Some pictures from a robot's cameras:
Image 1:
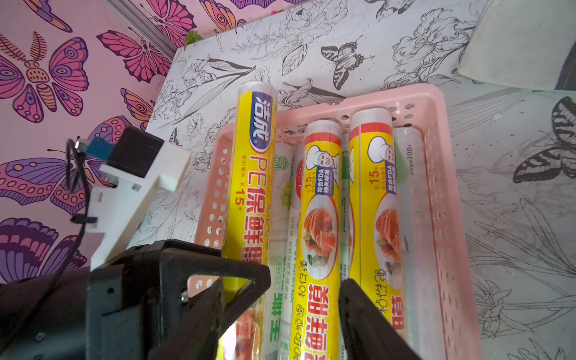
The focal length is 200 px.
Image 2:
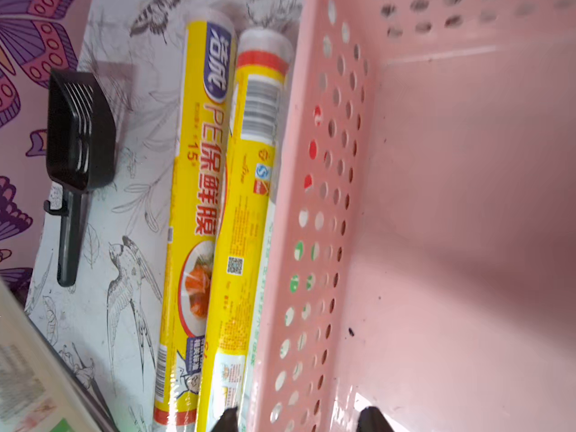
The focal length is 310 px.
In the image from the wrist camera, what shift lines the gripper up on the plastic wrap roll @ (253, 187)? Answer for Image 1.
Left 0.024 meters / up 0.010 meters.
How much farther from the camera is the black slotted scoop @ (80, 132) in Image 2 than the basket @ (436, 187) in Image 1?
0.142 meters.
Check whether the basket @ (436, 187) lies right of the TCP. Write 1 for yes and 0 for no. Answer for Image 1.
1
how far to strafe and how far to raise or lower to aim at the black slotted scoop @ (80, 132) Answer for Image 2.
Left 0.231 meters / up 0.051 meters.
